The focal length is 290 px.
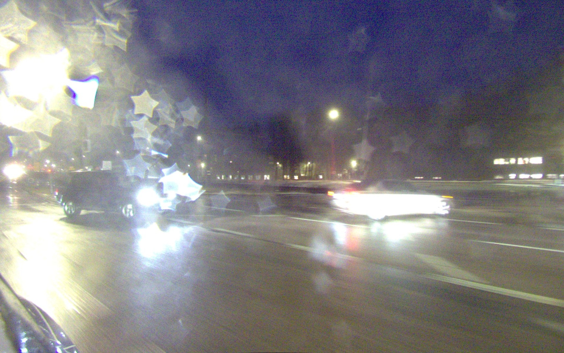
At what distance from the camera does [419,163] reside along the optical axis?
49.4m

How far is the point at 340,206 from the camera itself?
9.78 m

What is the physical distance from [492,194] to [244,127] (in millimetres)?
62864

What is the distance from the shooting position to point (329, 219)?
397 inches

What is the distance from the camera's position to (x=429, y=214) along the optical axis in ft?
34.7

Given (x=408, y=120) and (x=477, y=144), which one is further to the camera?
(x=408, y=120)

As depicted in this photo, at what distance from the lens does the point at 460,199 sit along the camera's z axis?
17.4 metres

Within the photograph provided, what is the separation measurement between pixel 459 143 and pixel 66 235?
51370 mm

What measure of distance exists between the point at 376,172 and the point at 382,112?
11578mm

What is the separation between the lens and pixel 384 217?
10.4 meters

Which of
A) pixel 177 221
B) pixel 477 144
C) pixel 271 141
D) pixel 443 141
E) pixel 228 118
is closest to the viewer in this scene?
pixel 177 221

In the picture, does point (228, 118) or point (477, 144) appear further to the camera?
point (477, 144)

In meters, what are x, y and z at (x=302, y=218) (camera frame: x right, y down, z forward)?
(0.91, 1.51, 10.62)

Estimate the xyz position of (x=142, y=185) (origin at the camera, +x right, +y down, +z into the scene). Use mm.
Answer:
(-5291, 388, 11423)

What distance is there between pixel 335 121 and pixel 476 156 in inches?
924

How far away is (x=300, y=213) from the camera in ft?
39.5

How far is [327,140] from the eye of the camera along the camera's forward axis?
2289 inches

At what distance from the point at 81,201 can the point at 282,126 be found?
57240 mm

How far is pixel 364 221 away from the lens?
978 centimetres

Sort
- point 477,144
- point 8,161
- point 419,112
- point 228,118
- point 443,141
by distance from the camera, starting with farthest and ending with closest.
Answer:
1. point 443,141
2. point 419,112
3. point 477,144
4. point 8,161
5. point 228,118

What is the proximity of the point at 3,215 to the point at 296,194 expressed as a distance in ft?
52.1

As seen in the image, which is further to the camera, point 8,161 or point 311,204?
point 8,161

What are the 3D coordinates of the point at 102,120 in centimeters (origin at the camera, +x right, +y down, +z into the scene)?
(-2647, -806, 4422)
